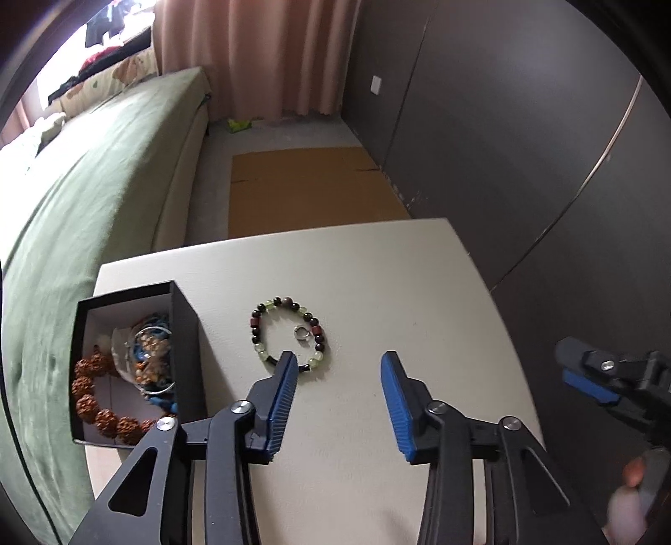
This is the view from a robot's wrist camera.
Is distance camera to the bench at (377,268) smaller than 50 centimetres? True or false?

true

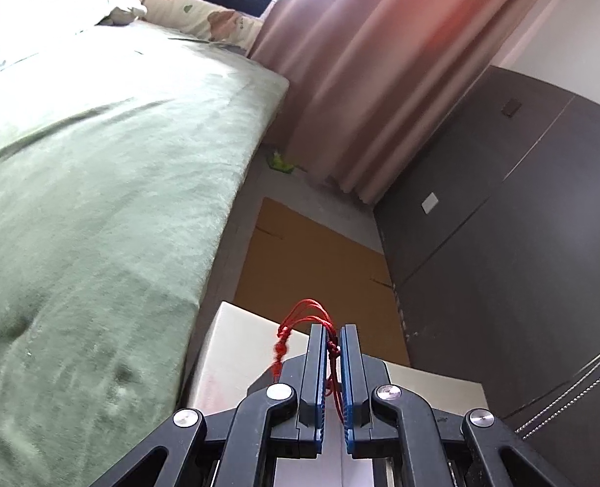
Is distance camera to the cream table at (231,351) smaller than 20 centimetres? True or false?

false

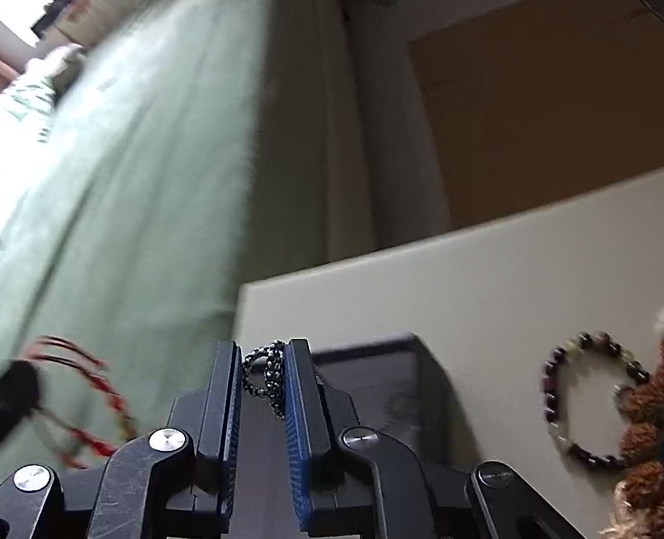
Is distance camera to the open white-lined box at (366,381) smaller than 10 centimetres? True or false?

false

